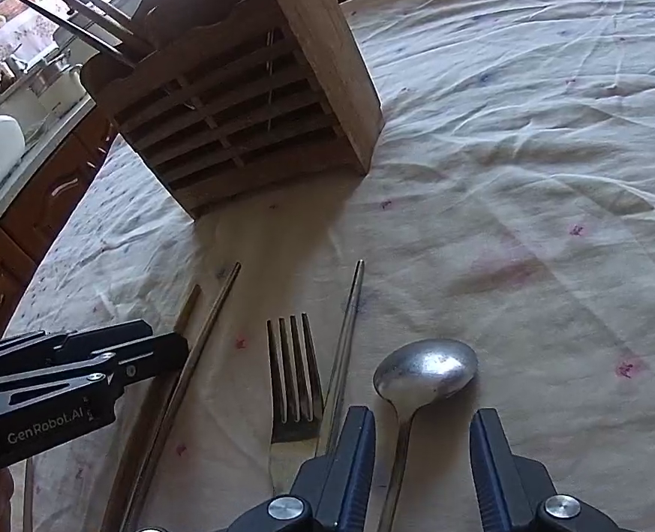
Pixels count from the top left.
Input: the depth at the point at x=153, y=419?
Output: Its depth is about 0.206 m.
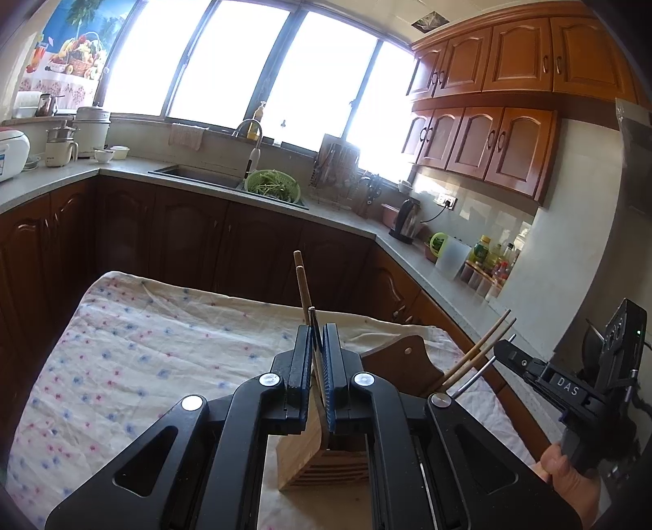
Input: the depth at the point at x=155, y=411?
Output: Its depth is about 0.204 m.
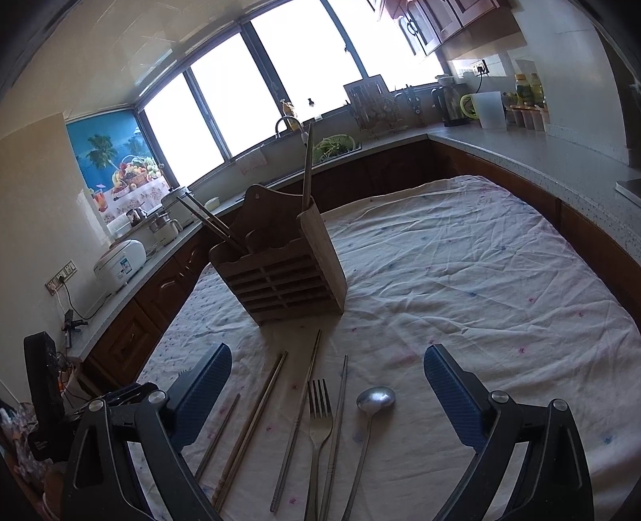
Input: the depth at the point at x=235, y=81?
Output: Its depth is about 1.597 m.
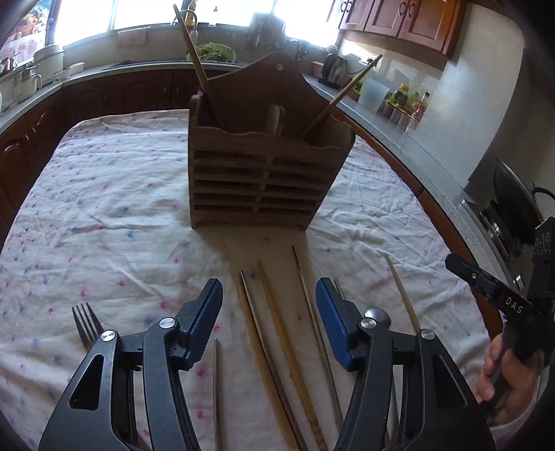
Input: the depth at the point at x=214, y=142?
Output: Its depth is about 0.157 m.
